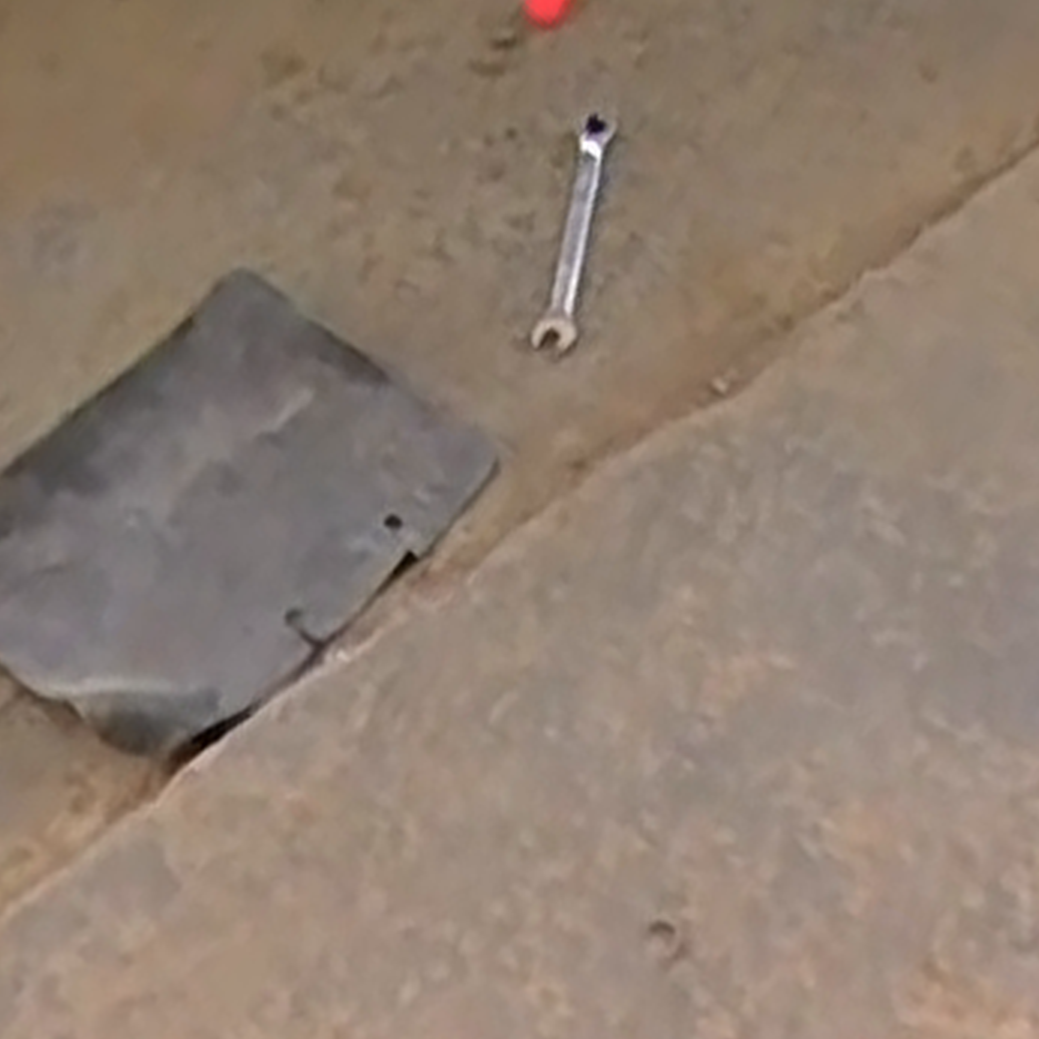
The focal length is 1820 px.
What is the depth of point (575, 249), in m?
0.902
